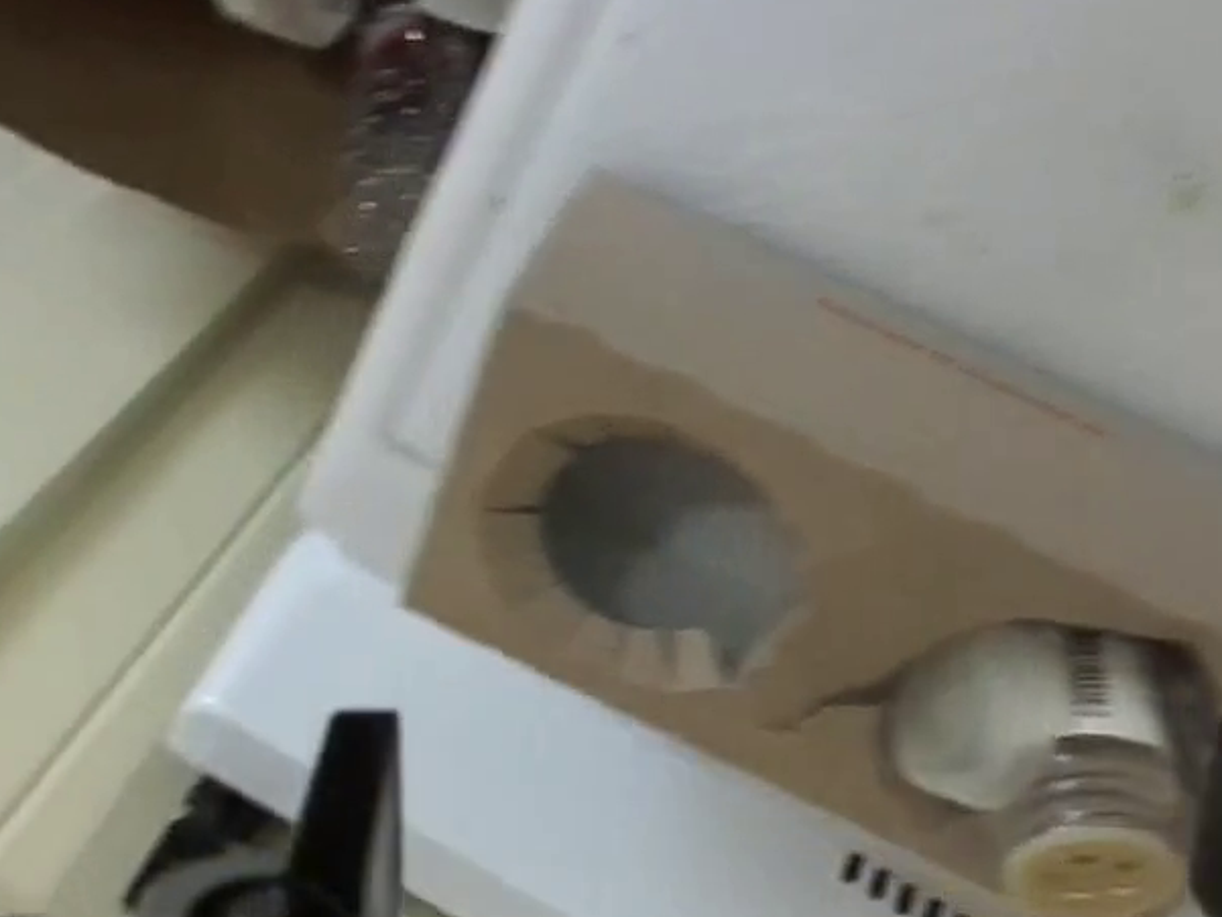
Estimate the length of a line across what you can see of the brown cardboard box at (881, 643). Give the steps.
True size ~ 12.1 cm
Endpoints: (808, 799), (1010, 373)
Size in the image = sqrt((1010 - 808)**2 + (799 - 373)**2) = 471 px
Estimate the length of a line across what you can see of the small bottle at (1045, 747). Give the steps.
True size ~ 6.6 cm
Endpoints: (1020, 904), (1065, 627)
Size in the image = sqrt((1065 - 1020)**2 + (904 - 627)**2) = 281 px
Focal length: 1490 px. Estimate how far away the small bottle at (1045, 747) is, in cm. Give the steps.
Distance = focal length * true size / size in the image = 1490 * 6.6 / 281 = 35.0 cm
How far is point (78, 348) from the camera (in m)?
0.648
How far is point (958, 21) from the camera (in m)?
0.340
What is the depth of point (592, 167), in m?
0.392
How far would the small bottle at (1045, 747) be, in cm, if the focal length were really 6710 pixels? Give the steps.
Distance = focal length * true size / size in the image = 6710 * 6.6 / 281 = 157.6 cm
